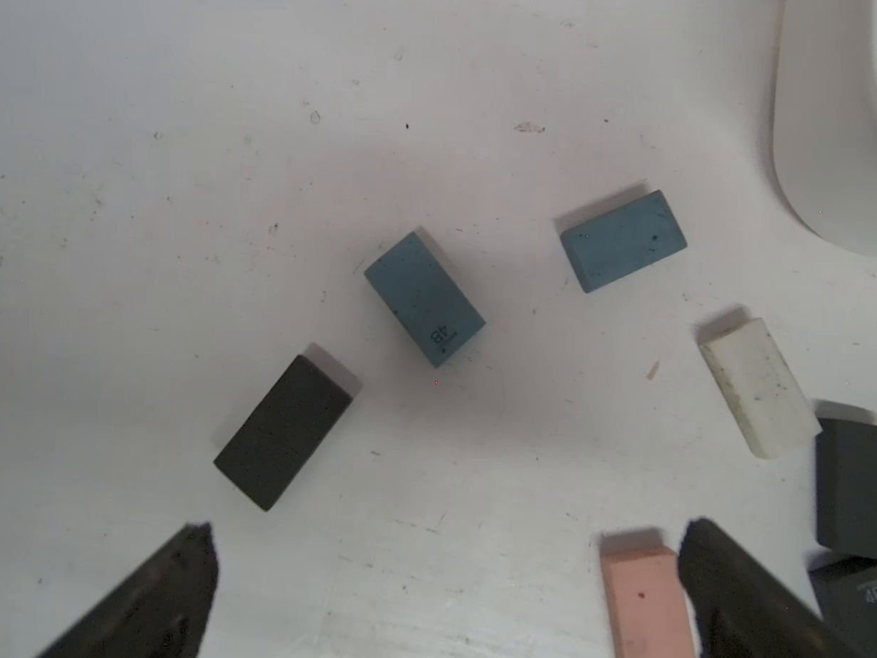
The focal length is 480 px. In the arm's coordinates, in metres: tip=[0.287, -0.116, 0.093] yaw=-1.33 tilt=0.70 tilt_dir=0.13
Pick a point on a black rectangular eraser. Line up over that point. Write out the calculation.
Black rectangular eraser: pixel (852, 585)
Going straight down, the gripper lands at: (420, 472)
Gap right in the picture ~ 0.152 m
Gap up in the picture ~ -0.035 m
Picture right, in the arm's axes = (cos(yaw), sin(yaw)) = (cos(-1.33), sin(-1.33)) = (0.238, -0.971)
Picture up, in the arm's axes = (-sin(yaw), cos(yaw)) = (0.971, 0.238)
Move = gap right * picture right + gap up * picture up = 0.152 * (0.238, -0.971) + (-0.035) * (0.971, 0.238) = (0.002, -0.156) m
New position = tip + move = (0.287, -0.116) + (0.002, -0.156) = (0.289, -0.272) m
Length of the move = sqrt(0.002**2 + (-0.156)**2) = 0.156 m
Lined up before the move (within 0.02 m)? 0.156 >= 0.02, so no
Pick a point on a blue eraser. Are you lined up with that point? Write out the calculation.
Blue eraser: pixel (409, 277)
Going straight down, the gripper lands at: (420, 472)
Gap right in the picture ~ -0.005 m
Gap up in the picture ~ 0.066 m
Picture right, in the arm's axes = (cos(yaw), sin(yaw)) = (cos(-1.33), sin(-1.33)) = (0.238, -0.971)
Picture up, in the arm's axes = (-sin(yaw), cos(yaw)) = (0.971, 0.238)
Move = gap right * picture right + gap up * picture up = -0.005 * (0.238, -0.971) + 0.066 * (0.971, 0.238) = (0.063, 0.021) m
New position = tip + move = (0.287, -0.116) + (0.063, 0.021) = (0.350, -0.095) m
Length of the move = sqrt(0.063**2 + 0.021**2) = 0.066 m
Lined up (within 0.02 m)? 0.066 >= 0.02, so no
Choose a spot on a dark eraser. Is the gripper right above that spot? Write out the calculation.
Dark eraser: pixel (280, 435)
Going straight down, the gripper lands at: (420, 472)
Gap right in the picture ~ -0.050 m
Gap up in the picture ~ 0.012 m
Picture right, in the arm's axes = (cos(yaw), sin(yaw)) = (cos(-1.33), sin(-1.33)) = (0.238, -0.971)
Picture up, in the arm's axes = (-sin(yaw), cos(yaw)) = (0.971, 0.238)
Move = gap right * picture right + gap up * picture up = -0.050 * (0.238, -0.971) + 0.012 * (0.971, 0.238) = (0.000, 0.051) m
New position = tip + move = (0.287, -0.116) + (0.000, 0.051) = (0.287, -0.065) m
Length of the move = sqrt(0.000**2 + 0.051**2) = 0.051 m
Lined up (within 0.02 m)? 0.051 >= 0.02, so no
